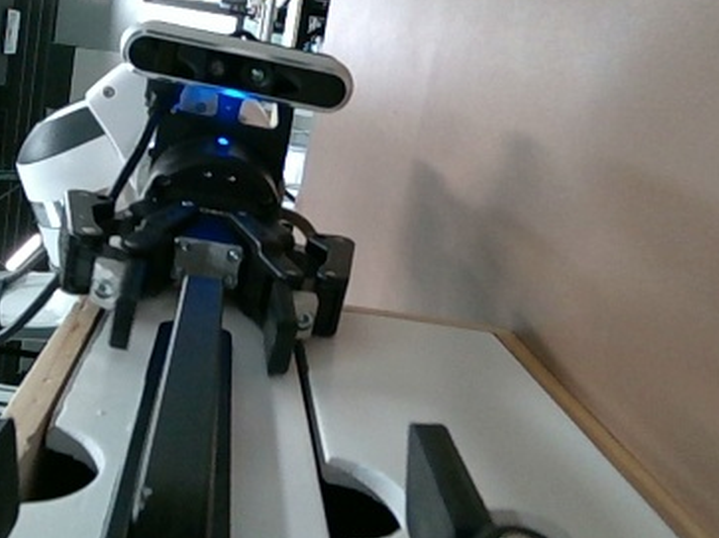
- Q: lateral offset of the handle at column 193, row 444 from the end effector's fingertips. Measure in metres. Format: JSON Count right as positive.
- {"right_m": -0.005}
